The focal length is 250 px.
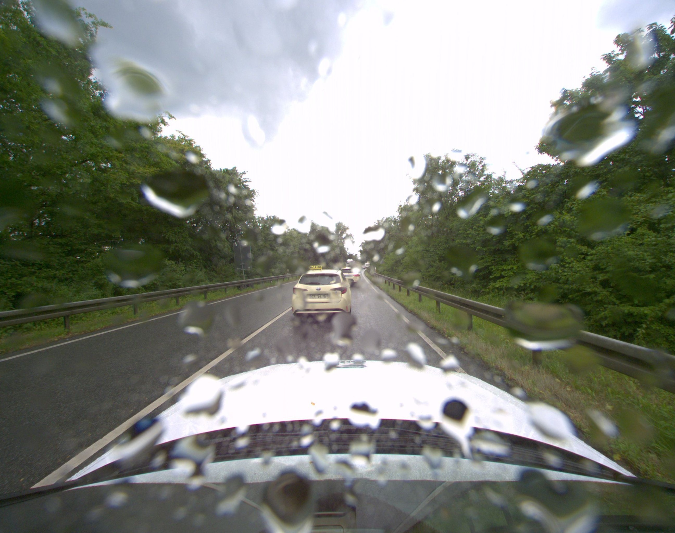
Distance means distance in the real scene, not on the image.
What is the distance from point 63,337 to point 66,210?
1048 cm

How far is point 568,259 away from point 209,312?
10369 mm

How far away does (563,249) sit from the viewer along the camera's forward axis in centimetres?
736

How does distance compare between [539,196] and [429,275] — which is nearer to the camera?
[539,196]

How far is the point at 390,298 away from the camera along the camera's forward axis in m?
12.0

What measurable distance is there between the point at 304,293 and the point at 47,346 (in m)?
5.42

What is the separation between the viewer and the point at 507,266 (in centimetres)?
931

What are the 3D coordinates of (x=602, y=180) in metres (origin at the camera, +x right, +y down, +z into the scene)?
(7.97, -2.55, 7.73)

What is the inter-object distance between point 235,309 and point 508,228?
36.1 feet

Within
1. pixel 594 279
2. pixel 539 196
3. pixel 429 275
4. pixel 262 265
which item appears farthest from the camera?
pixel 262 265

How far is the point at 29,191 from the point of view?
8.01 meters

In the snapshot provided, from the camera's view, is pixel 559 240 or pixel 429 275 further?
pixel 429 275

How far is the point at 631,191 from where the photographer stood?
7.34 meters

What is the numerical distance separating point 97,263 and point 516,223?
16.4m

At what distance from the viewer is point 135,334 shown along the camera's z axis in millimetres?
6041

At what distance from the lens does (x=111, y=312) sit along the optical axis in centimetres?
903

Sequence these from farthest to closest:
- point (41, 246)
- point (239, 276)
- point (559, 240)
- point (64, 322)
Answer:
point (239, 276), point (41, 246), point (64, 322), point (559, 240)

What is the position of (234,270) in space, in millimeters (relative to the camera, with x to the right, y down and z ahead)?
(-9484, 441, 22154)

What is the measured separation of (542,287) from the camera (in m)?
7.14

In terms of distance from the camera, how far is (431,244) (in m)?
19.8

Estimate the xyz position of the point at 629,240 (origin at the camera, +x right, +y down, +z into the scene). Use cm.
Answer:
(686, -57, 605)

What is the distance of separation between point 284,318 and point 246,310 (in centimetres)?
264

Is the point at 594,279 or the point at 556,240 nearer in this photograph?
the point at 594,279
